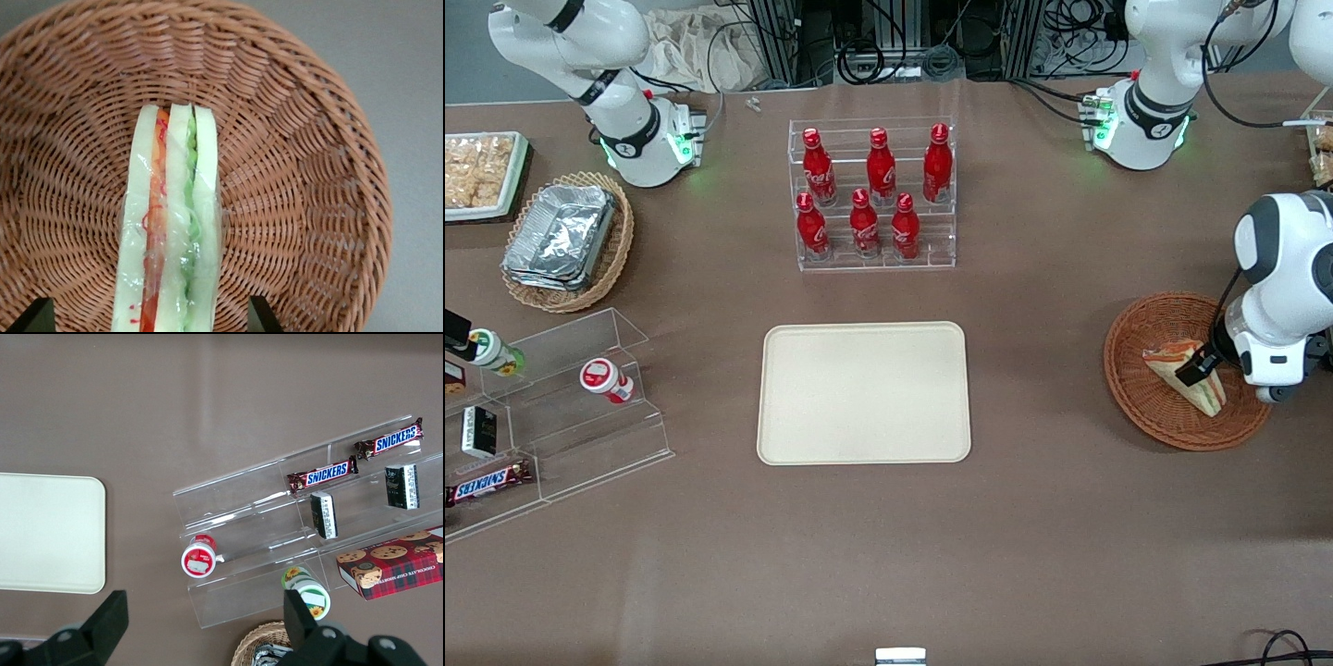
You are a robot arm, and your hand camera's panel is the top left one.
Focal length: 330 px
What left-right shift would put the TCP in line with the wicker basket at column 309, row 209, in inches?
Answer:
right: 3.7in
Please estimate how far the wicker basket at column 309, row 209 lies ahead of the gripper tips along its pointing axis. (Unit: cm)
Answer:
7.7cm
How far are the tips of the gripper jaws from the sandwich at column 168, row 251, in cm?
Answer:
2.6cm
